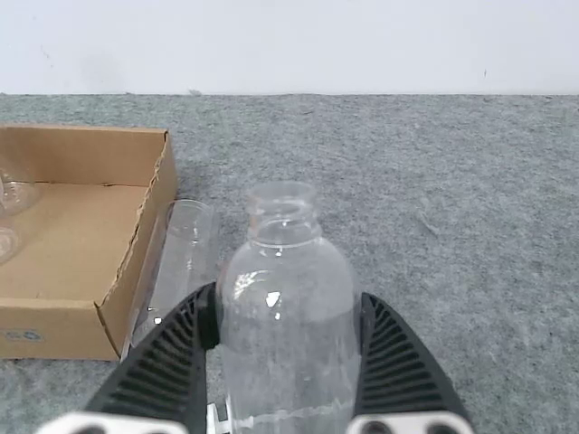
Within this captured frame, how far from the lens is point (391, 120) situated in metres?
0.448

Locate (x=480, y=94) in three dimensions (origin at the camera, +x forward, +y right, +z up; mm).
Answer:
(508, 226, 153)

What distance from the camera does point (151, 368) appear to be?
0.089 metres

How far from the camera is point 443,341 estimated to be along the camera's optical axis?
0.839 ft

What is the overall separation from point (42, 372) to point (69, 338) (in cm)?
4.0

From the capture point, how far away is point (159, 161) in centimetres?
28.0

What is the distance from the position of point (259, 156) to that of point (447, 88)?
266 mm

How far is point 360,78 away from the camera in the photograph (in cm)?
47.5

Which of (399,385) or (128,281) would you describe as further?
(128,281)

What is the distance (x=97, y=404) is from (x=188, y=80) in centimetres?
42.8

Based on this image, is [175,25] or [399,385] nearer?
[399,385]

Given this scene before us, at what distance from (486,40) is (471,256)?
0.288 m

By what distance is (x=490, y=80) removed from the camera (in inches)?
19.63

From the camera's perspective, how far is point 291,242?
0.407 feet

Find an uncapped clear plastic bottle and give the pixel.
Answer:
(282, 272)

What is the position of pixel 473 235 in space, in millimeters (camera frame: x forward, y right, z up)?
(327, 140, -14)

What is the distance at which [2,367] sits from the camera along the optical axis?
22.4 centimetres

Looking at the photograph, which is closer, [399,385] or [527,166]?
[399,385]
